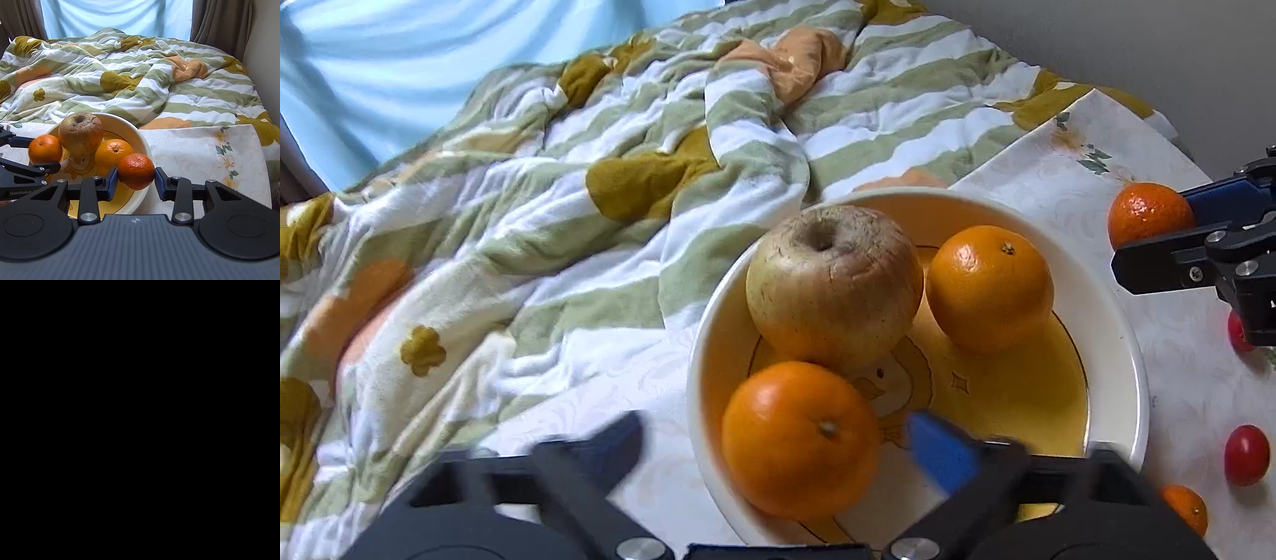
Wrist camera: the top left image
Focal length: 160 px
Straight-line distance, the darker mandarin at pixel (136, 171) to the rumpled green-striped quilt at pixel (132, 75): 0.641 metres.
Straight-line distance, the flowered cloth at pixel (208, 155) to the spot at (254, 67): 0.979 metres.
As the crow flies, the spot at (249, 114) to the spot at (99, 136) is 0.615 metres.
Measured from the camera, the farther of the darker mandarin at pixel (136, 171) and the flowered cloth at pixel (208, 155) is the flowered cloth.
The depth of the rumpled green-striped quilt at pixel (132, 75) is 0.685 metres.
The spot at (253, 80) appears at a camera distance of 0.830 metres.
